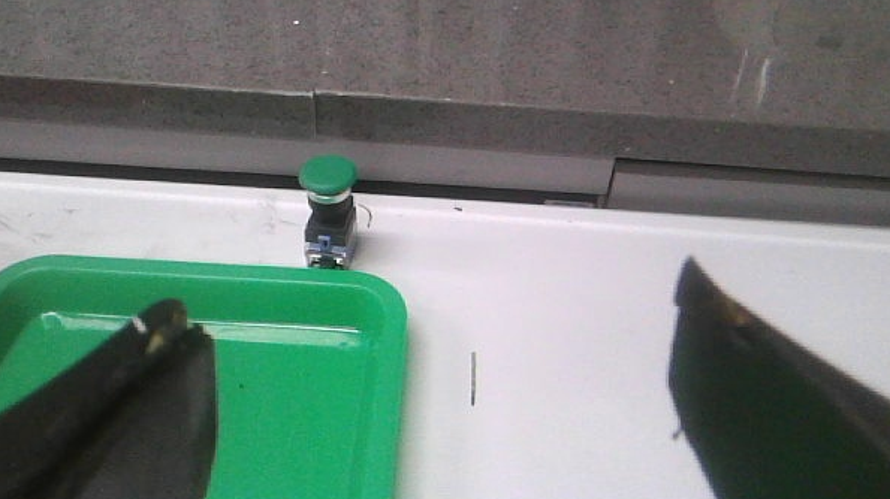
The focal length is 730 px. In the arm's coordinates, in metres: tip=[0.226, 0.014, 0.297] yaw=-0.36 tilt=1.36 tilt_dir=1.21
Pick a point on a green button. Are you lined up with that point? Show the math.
Green button: at (325, 174)
Spot straight below the gripper: below the image
Error right in the image: about -0.071 m
Error up in the image: about 0.315 m
Image right, in the arm's axes = (cos(yaw), sin(yaw)) = (cos(-0.36), sin(-0.36)) = (0.936, -0.352)
Image up, in the arm's axes = (-sin(yaw), cos(yaw)) = (0.352, 0.936)
Move = error right * image right + error up * image up = -0.071 * (0.936, -0.352) + 0.315 * (0.352, 0.936) = (0.044, 0.320) m
New position = tip + move = (0.226, 0.014) + (0.044, 0.320) = (0.270, 0.334) m
Distance to move = sqrt(0.044^2 + 0.320^2) = 0.323 m
Lined up (within 0.02 m)? 0.323 >= 0.02, so no
